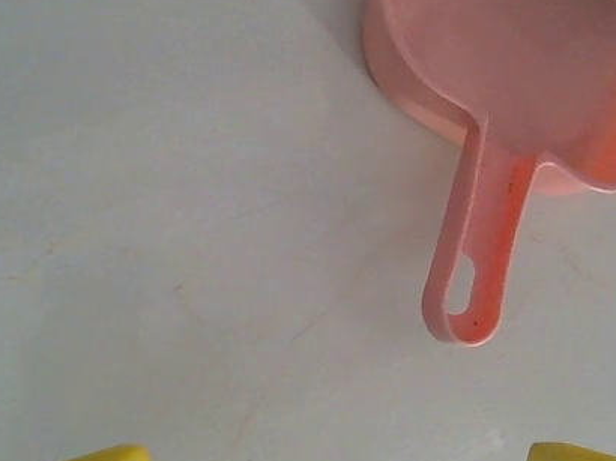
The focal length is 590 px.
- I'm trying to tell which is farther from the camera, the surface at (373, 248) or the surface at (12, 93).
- the surface at (373, 248)
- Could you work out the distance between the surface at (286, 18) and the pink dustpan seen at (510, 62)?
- 10.0 cm
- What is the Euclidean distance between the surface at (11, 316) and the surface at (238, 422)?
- 8.1 cm
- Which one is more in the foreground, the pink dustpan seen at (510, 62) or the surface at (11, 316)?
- the surface at (11, 316)
